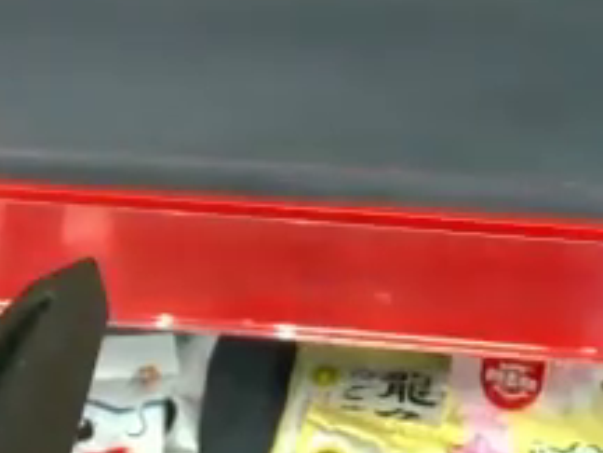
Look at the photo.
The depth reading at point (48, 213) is 27.3 centimetres.
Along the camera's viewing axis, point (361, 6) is 33.2 centimetres out.
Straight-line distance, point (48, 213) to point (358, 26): 12.1 centimetres.
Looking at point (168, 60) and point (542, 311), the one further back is point (168, 60).
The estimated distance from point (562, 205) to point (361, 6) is 12.3 centimetres.
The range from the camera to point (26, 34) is 33.9 centimetres.
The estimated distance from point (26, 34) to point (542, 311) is 20.4 centimetres.
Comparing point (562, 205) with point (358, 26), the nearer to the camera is point (562, 205).
